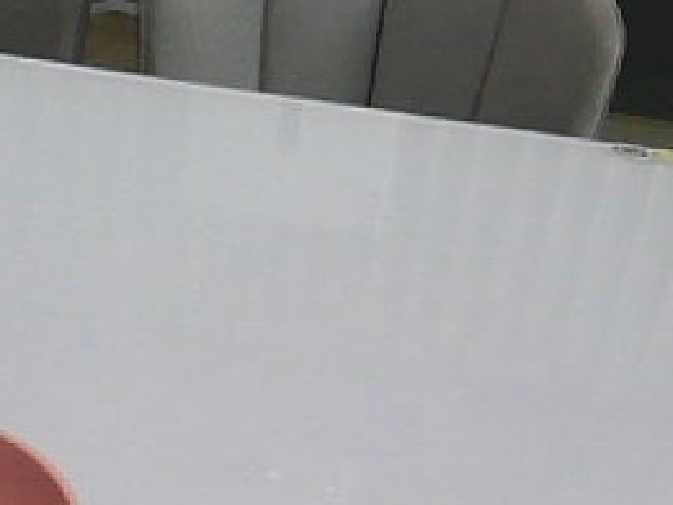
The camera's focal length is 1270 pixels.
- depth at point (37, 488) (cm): 36
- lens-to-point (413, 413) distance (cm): 53
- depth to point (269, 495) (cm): 46
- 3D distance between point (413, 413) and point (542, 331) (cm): 12
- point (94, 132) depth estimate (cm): 79
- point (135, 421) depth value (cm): 49
